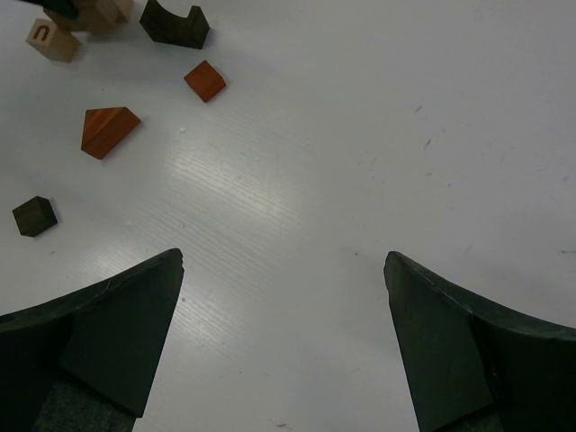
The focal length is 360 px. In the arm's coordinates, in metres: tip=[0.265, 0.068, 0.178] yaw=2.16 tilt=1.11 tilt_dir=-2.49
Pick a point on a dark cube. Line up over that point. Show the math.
Dark cube: pixel (34, 216)
Where the gripper would land: (314, 278)
Error right in the image ≈ -0.273 m
Error up in the image ≈ 0.058 m
Image right, in the arm's axes = (cos(yaw), sin(yaw)) = (cos(2.16), sin(2.16)) = (-0.556, 0.831)
Image up, in the arm's axes = (-sin(yaw), cos(yaw)) = (-0.831, -0.556)
Move = error right × image right + error up × image up = -0.273 × (-0.556, 0.831) + 0.058 × (-0.831, -0.556) = (0.104, -0.259) m
Target = tip + move = (0.265, 0.068) + (0.104, -0.259) = (0.369, -0.191) m
Distance to move = √(0.104² + (-0.259)²) = 0.279 m
Lined up before the move (within 0.02 m)? 0.279 ≥ 0.02, so no
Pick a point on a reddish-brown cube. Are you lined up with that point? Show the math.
Reddish-brown cube: pixel (204, 80)
Where the gripper would land: (314, 278)
Error right in the image ≈ -0.106 m
Error up in the image ≈ 0.194 m
Image right, in the arm's axes = (cos(yaw), sin(yaw)) = (cos(2.16), sin(2.16)) = (-0.556, 0.831)
Image up, in the arm's axes = (-sin(yaw), cos(yaw)) = (-0.831, -0.556)
Move = error right × image right + error up × image up = -0.106 × (-0.556, 0.831) + 0.194 × (-0.831, -0.556) = (-0.102, -0.196) m
Target = tip + move = (0.265, 0.068) + (-0.102, -0.196) = (0.163, -0.128) m
Distance to move = √((-0.102)² + (-0.196)²) = 0.221 m
Lined up (within 0.02 m)? 0.221 ≥ 0.02, so no
